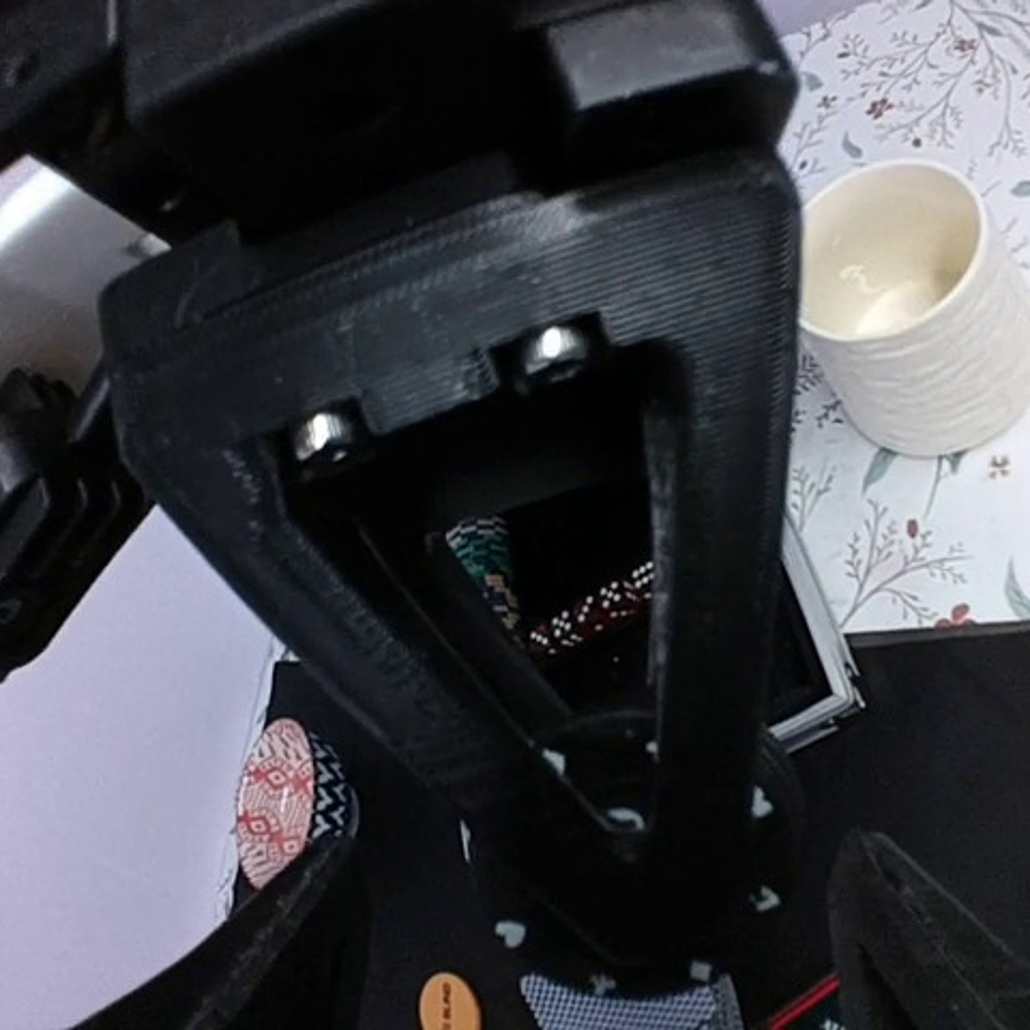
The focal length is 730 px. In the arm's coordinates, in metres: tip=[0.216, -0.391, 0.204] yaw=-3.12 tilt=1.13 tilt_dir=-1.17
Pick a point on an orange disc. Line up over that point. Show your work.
Orange disc: pixel (443, 988)
Going straight down, the gripper lands at: (932, 868)
Error right in the picture ≈ -0.265 m
Error up in the picture ≈ -0.055 m
Picture right, in the arm's axes = (cos(yaw), sin(yaw)) = (cos(-3.12), sin(-3.12)) = (-1.000, -0.022)
Picture up, in the arm's axes = (-sin(yaw), cos(yaw)) = (0.022, -1.000)
Move = error right × picture right + error up × picture up = -0.265 × (-1.000, -0.022) + (-0.055) × (0.022, -1.000) = (0.264, 0.061) m
Target = tip + move = (0.216, -0.391) + (0.264, 0.061) = (0.480, -0.330) m
Distance to move = √(0.264² + 0.061²) = 0.271 m
Lined up before the move (within 0.02 m)? 0.271 ≥ 0.02, so no
